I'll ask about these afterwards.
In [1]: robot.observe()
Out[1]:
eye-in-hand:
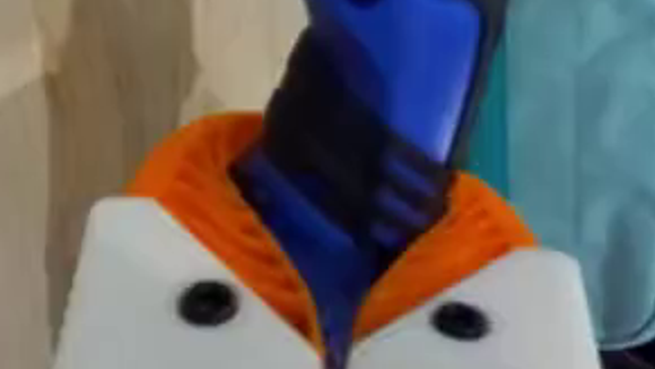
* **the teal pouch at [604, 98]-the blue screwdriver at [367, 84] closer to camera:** The blue screwdriver
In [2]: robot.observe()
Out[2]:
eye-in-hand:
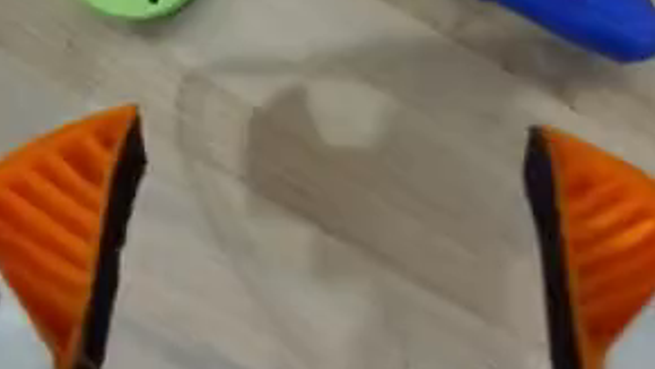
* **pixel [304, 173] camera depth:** 498mm
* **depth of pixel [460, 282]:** 511mm
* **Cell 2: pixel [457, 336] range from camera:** 516mm
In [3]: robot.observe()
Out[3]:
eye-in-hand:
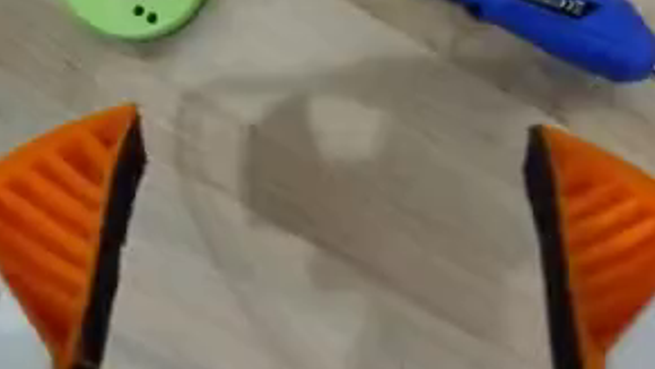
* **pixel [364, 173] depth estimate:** 502mm
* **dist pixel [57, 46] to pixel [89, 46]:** 19mm
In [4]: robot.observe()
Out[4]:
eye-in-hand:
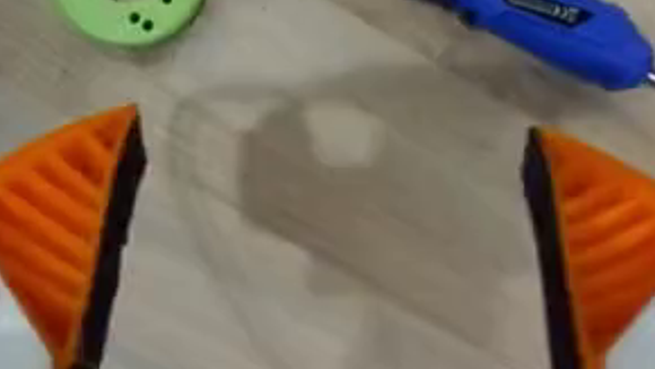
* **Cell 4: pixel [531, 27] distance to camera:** 458mm
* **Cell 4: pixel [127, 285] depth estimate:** 504mm
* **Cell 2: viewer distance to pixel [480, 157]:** 501mm
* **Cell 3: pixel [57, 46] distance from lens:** 485mm
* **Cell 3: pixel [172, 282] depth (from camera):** 506mm
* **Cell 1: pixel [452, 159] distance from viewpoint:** 170mm
